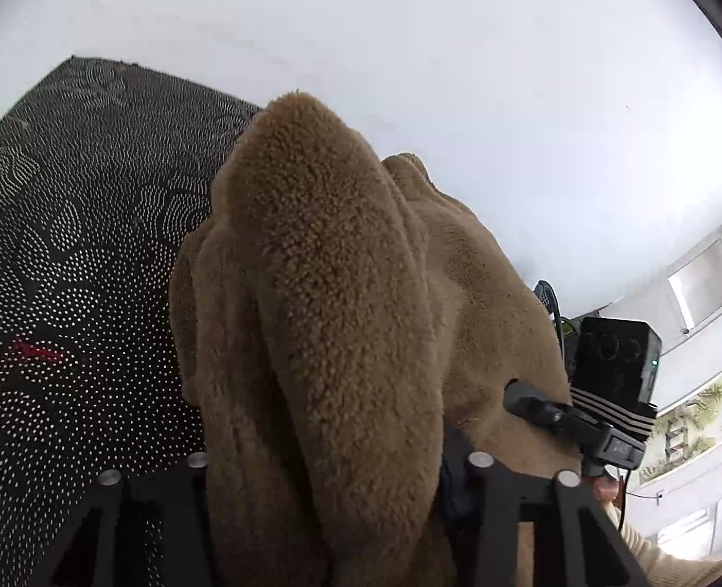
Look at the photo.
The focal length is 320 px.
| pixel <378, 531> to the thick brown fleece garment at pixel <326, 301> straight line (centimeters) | 5.8 |
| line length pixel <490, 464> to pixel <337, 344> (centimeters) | 5.9 |
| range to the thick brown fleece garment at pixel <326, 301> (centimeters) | 6.6 |
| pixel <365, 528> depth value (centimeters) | 6.2 |
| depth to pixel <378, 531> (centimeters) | 6.2 |
